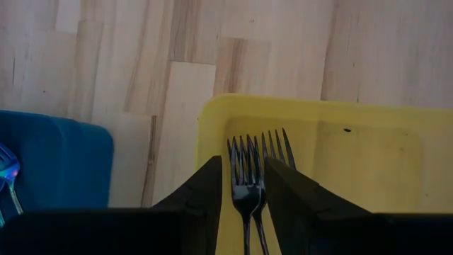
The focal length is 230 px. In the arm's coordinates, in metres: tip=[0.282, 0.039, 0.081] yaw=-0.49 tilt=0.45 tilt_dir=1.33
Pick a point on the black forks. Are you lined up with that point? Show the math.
Black forks: pixel (249, 176)
Spot straight below the gripper: (252, 160)
Offset right in the image ~ -0.002 m
Offset up in the image ~ -0.013 m
Image right, in the arm's axes = (cos(yaw), sin(yaw)) = (cos(-0.49), sin(-0.49)) = (0.882, -0.471)
Image up, in the arm's axes = (-sin(yaw), cos(yaw)) = (0.471, 0.882)
Move = offset right * image right + offset up * image up = -0.002 * (0.882, -0.471) + (-0.013) * (0.471, 0.882) = (-0.008, -0.011) m
Goal = tip + move = (0.282, 0.039) + (-0.008, -0.011) = (0.274, 0.028) m
Distance to move = sqrt((-0.008)**2 + (-0.011)**2) = 0.014 m
Lined up (within 0.02 m)? 0.014 < 0.02, so yes
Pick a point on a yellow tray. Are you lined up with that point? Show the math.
Yellow tray: pixel (368, 142)
Spot straight below the gripper: (252, 160)
Offset right in the image ~ 0.098 m
Offset up in the image ~ 0.015 m
Image right, in the arm's axes = (cos(yaw), sin(yaw)) = (cos(-0.49), sin(-0.49)) = (0.882, -0.471)
Image up, in the arm's axes = (-sin(yaw), cos(yaw)) = (0.471, 0.882)
Move = offset right * image right + offset up * image up = 0.098 * (0.882, -0.471) + 0.015 * (0.471, 0.882) = (0.094, -0.033) m
Goal = tip + move = (0.282, 0.039) + (0.094, -0.033) = (0.376, 0.006) m
Distance to move = sqrt(0.094**2 + (-0.033)**2) = 0.100 m
Lined up (within 0.02 m)? 0.100 >= 0.02, so no
